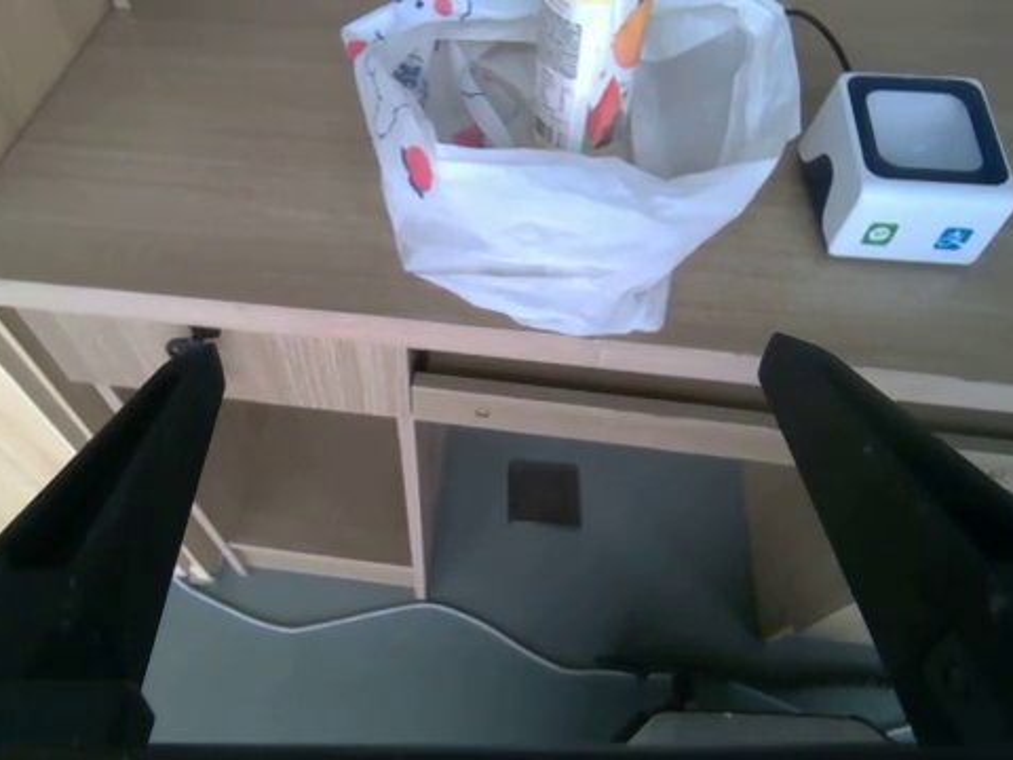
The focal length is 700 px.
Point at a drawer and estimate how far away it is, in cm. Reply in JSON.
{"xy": [336, 376], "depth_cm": 52.5}
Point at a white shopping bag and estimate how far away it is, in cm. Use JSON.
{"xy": [553, 233], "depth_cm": 38.4}
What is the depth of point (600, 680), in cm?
98.2
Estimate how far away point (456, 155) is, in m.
0.37
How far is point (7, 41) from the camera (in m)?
0.52
